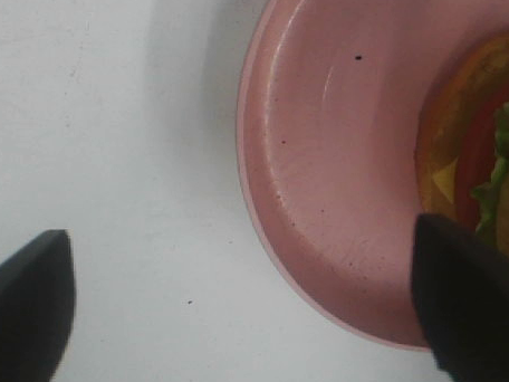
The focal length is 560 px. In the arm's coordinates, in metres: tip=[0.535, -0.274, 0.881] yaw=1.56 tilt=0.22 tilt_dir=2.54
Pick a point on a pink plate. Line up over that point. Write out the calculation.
Pink plate: pixel (346, 126)
Where the gripper would land: (197, 149)
Error right in the picture: about 0.064 m
Error up in the picture: about 0.007 m
Picture right, in the arm's axes = (cos(yaw), sin(yaw)) = (cos(1.56), sin(1.56)) = (0.011, 1.000)
Picture up, in the arm's axes = (-sin(yaw), cos(yaw)) = (-1.000, 0.011)
Move = error right * picture right + error up * picture up = 0.064 * (0.011, 1.000) + 0.007 * (-1.000, 0.011) = (-0.006, 0.064) m
Target = tip + move = (0.535, -0.274) + (-0.006, 0.064) = (0.529, -0.210) m
Distance to move = sqrt((-0.006)^2 + 0.064^2) = 0.064 m
Lined up before moving (within 0.02 m)? 0.064 >= 0.02, so no
